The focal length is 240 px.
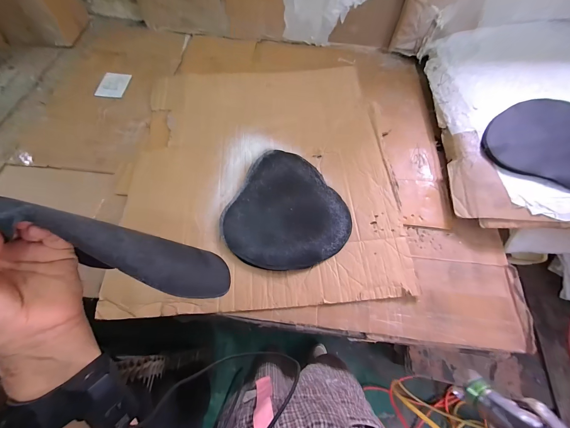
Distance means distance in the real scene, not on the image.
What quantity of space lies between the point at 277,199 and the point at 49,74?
1046 mm

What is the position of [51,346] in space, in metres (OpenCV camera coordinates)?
(-0.195, 0.111, 0.204)

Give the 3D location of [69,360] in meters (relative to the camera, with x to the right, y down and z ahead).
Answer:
(-0.188, 0.128, 0.213)

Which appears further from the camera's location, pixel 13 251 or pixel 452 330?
pixel 452 330

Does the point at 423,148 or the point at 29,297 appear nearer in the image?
the point at 29,297

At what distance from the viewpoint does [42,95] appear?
902 mm

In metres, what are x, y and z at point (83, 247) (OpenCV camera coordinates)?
(-0.167, 0.028, 0.203)

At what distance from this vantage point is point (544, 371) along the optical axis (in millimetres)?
1087

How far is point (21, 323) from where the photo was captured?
0.627 ft

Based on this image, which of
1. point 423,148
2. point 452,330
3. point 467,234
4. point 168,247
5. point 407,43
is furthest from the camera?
point 407,43

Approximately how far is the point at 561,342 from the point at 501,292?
991mm

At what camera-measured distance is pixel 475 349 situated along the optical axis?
1.893 ft

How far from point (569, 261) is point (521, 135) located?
888 millimetres

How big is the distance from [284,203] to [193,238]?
10.60 inches

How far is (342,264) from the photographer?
650 mm

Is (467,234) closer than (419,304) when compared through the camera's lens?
No

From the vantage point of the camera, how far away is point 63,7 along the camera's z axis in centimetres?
100.8

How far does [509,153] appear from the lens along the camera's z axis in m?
0.71

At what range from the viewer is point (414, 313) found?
23.72 inches

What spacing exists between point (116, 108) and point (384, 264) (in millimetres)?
1055

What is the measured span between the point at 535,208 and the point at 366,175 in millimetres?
436

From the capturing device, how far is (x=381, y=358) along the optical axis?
3.889 ft

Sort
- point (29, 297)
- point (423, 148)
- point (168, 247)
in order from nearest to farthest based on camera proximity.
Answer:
point (29, 297)
point (168, 247)
point (423, 148)
